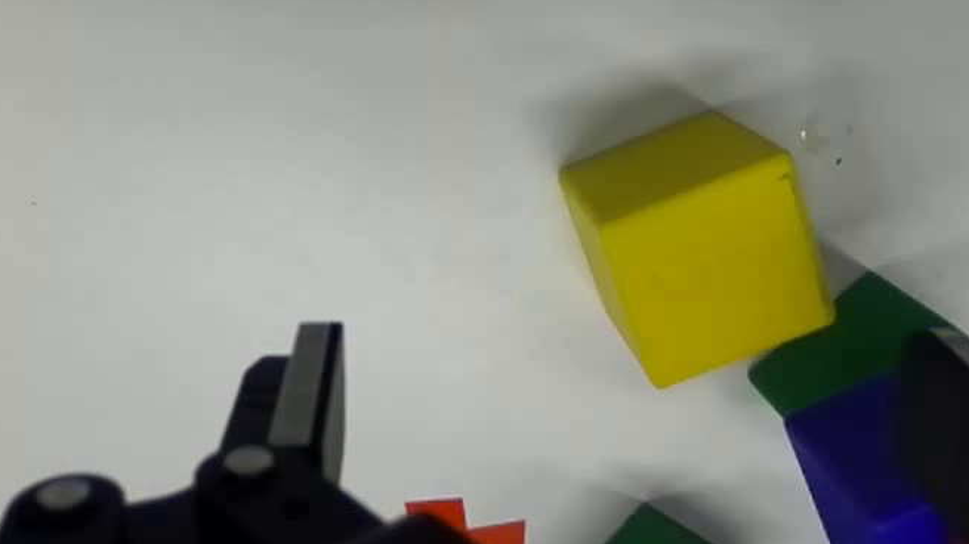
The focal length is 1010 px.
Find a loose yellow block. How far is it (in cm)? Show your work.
Position in the image: (716, 266)
Opposite edges: (660, 131), (741, 358)
Size in the image = √((741 − 660)² + (358 − 131)²) = 241 px
Physical size ≈ 6.5 cm
Depth = focal length × physical size ÷ size in the image = 1010 × 6.5 ÷ 241 = 27.2 cm
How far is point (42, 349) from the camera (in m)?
0.298
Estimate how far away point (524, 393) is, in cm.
31.3
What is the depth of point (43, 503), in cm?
10.6
